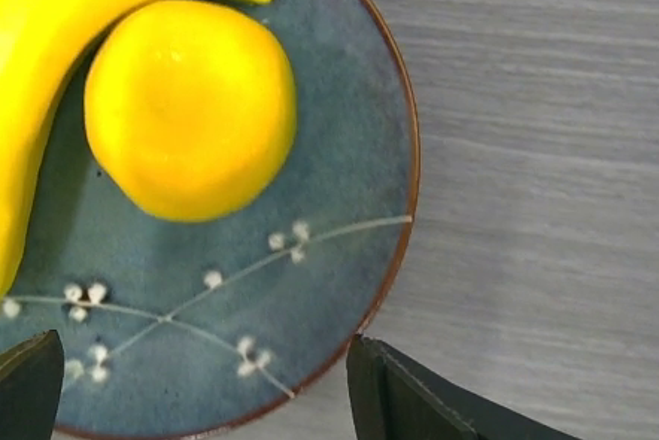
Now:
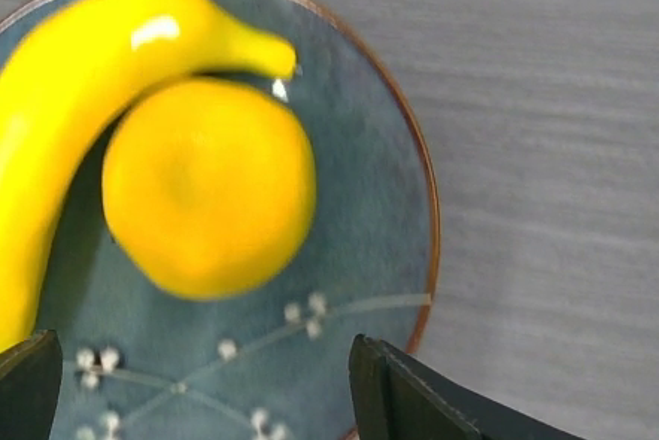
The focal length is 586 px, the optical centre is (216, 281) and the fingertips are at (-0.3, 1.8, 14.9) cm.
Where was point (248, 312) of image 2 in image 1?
[232, 242]
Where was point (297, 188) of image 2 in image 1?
[277, 112]
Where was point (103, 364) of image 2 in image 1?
[91, 298]
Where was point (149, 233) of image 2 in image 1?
[131, 153]
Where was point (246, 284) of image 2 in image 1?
[228, 203]
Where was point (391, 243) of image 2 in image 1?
[372, 167]
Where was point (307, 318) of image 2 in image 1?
[291, 246]
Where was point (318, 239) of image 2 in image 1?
[300, 165]
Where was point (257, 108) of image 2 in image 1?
[237, 30]
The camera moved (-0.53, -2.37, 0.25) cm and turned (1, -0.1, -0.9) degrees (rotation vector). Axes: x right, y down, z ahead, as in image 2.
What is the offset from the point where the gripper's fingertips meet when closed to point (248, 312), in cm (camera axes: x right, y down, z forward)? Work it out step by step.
In image 1: (232, 242)
Lens distortion: small
Without the rotation = (232, 242) rotated by (-1, 0.1, 0.9) degrees = (234, 253)
Disparity in y = 253 - 312 = -59 px
Pixels from centre = 253 - 281 = -28 px
Depth = (focal length * move down - pixels from centre * move ahead) / disparity = (586 * (-2.37) - (-28) * 0.25) / (-59) = (-1388.82 - (-7)) / (-59) = -1381.82 / (-59) = 23.4 cm
Right of the camera = (x - centre x) * depth / focal length = (248 - 216) * 23.4 / 586 = 1.3 cm
Down from the camera = (y - centre y) * depth / focal length = (312 - 281) * 23.4 / 586 = 1.2 cm
From the fingertips = (right, down, depth) - fingertips = (1.3, 1.2, 23.4) - (-0.3, 1.8, 14.9) = (1.6, -0.6, 8.5) cm
If I closed now, would that point be between the fingertips? no
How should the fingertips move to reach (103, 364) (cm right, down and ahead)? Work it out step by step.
In image 1: (91, 298)
Lens distortion: small
Without the rotation = (91, 298) rotated by (-1, 0.1, 0.9) degrees = (92, 306)
Disparity in y = 306 - 364 = -58 px
Pixels from centre = 306 - 281 = 25 px
Depth = (focal length * move down - pixels from centre * move ahead) / disparity = (586 * (-2.37) - 25 * 0.25) / (-58) = (-1388.82 - 6.25) / (-58) = -1395.07 / (-58) = 24.1 cm
Right of the camera = (x - centre x) * depth / focal length = (103 - 216) * 24.1 / 586 = -4.6 cm
Down from the camera = (y - centre y) * depth / focal length = (364 - 281) * 24.1 / 586 = 3.4 cm
From the fingertips = (right, down, depth) - fingertips = (-4.6, 3.4, 24.1) - (-0.3, 1.8, 14.9) = (-4.3, 1.6, 9.2) cm
If I closed now, would that point be between the fingertips? no
